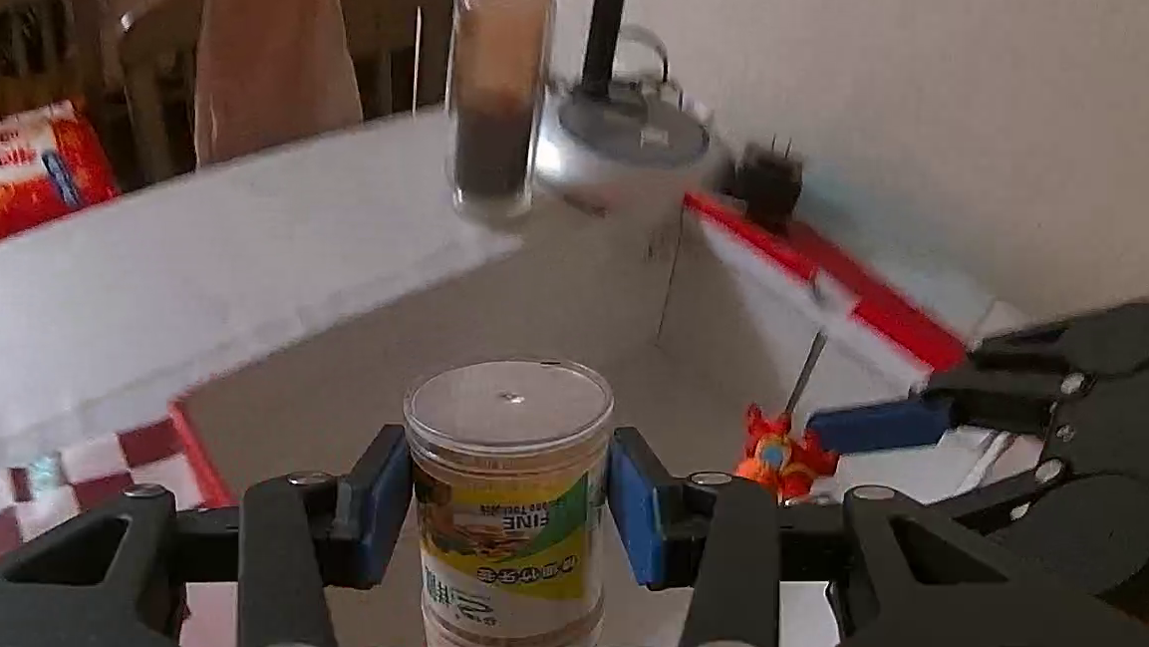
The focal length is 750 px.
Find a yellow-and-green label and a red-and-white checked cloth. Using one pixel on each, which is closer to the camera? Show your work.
Yellow-and-green label: at (508, 497), depth ≈ 12.0 cm
Red-and-white checked cloth: at (50, 478), depth ≈ 31.0 cm
Compare the depths: 12.0 < 31.0
Closer to the camera: yellow-and-green label
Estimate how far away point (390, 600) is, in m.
0.297
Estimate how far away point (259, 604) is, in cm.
7.0
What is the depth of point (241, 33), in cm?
84.0
